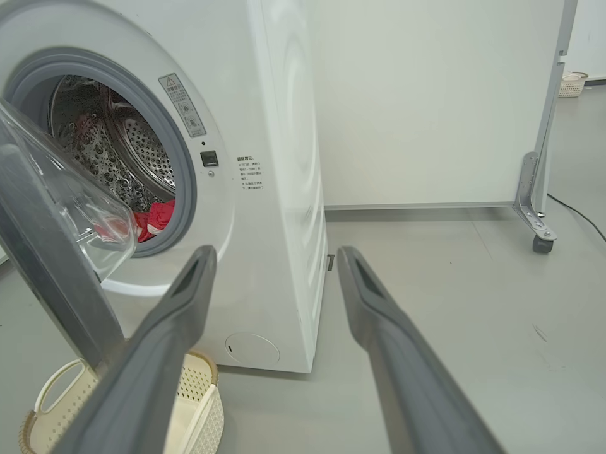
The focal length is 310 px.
Guess how far the surface at [48, 28] is from the lens. Write numbers in words.
thirty-three centimetres
What is the depth value of the surface at [242, 268]? Write numbers in words.
forty-seven centimetres
does the surface at [380, 240] sit closer to the lens than the surface at [27, 403] does
no
Work out how far the surface at [380, 240] is from the surface at [487, 152]. Write numbers in words.
thirty-six centimetres
In this image, is the surface at [264, 220] over 90 centimetres away from the camera?
no
Tell me how much more distant the surface at [487, 152] is than the surface at [503, 382]. Write numbers in words.
thirty-three centimetres
If you stretched a string from the surface at [27, 403] straight to the surface at [503, 382], how long would it be? Write numbers in words.
ninety-six centimetres
